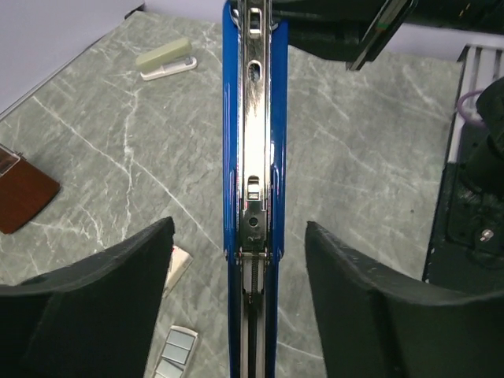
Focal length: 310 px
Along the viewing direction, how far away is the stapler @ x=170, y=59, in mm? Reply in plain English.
The stapler @ x=170, y=59 lies at roughly 554 mm from the camera.
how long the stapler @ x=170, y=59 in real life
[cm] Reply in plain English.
The real-world length of the stapler @ x=170, y=59 comes to approximately 9.7 cm.
